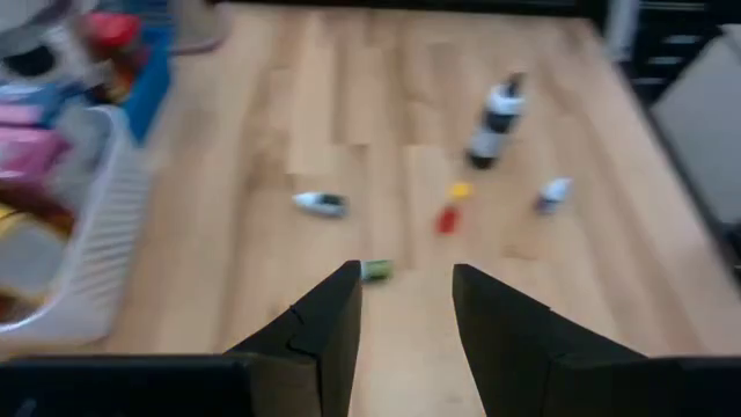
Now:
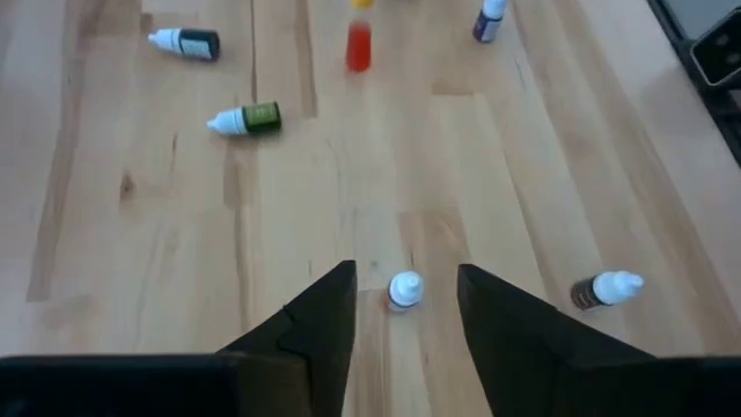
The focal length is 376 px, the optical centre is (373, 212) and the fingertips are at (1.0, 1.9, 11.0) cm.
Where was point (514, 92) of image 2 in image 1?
[568, 258]
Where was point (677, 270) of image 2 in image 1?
out of view
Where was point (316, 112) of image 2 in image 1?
[412, 265]
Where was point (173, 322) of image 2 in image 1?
out of view
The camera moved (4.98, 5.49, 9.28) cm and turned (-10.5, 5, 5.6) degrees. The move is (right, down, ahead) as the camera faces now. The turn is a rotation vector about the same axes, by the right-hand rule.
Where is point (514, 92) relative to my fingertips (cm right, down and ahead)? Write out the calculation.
Same point in image 1: (568, 258)
Lens distortion: small
Corrected for the turn = (568, 258) rotated by (10.5, -5, -5.6) degrees = (528, 172)
Parallax in y = 172 - 92 = 80 px
Pixels from centre = 172 - 212 = -40 px
Depth = (focal length × move down - pixels from centre × move ahead) / parallax = (376 × 5.49 - (-40) × 9.28) / 80 = (2064.24 - (-371.2)) / 80 = 2435.44 / 80 = 30.4 cm
Right of the camera = (x - centre x) × depth / focal length = (514 - 373) × 30.4 / 376 = 11.4 cm
Down from the camera = (y - centre y) × depth / focal length = (92 - 212) × 30.4 / 376 = -9.7 cm
From the fingertips = (right, down, depth) - fingertips = (11.4, -9.7, 30.4) - (1.0, 1.9, 11.0) = (10.4, -11.6, 19.4) cm
Is that point where the fingertips would close? no
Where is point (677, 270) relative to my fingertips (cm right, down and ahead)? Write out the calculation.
Same point in image 1: out of view, so can't triangulate
Depth by eye ≈ 25.0 cm
Right of the camera ≈ 20.5 cm
Down from the camera ≈ 3.9 cm
From the fingertips = (right, down, depth) - fingertips = (20.5, 3.9, 25.0) - (1.0, 1.9, 11.0) = (19.5, 2.0, 14.0) cm
Is that point where the fingertips would close? no
